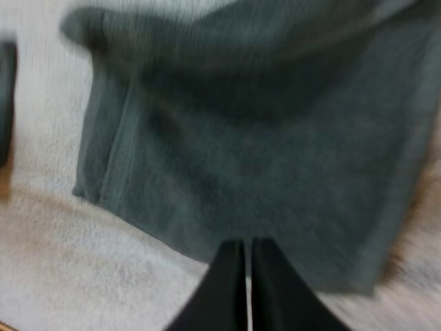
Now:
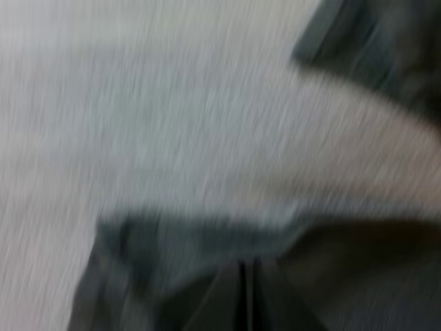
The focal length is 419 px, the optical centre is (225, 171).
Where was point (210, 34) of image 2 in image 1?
out of view
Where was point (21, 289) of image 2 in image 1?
[53, 39]
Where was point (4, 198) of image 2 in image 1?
out of view
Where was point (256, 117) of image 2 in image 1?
out of view
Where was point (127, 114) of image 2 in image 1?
out of view
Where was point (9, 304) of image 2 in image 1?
[46, 53]
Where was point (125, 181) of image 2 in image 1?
out of view
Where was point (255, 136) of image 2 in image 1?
out of view
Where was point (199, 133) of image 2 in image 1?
out of view
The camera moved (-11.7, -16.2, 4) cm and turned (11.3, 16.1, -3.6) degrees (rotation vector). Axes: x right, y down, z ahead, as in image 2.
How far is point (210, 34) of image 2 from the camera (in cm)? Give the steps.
Match in image 1: out of view, so can't triangulate
Depth by eye ≈ 33.5 cm
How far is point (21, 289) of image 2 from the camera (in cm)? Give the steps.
Match in image 1: (53, 39)
Lens distortion: small
With the camera's turn undone = (53, 39) rotated by (-11.3, -16.1, 3.6) degrees = (-86, 96)
Disparity in y = 96 − 289 = -193 px
Pixels from centre = 96 − 171 = -75 px
Depth = (focal length × move down − pixels from centre × move ahead) / disparity = (419 × (-16.2) − (-75) × 4) / (-193) = (-6787.8 − (-300)) / (-193) = -6487.8 / (-193) = 33.6 cm
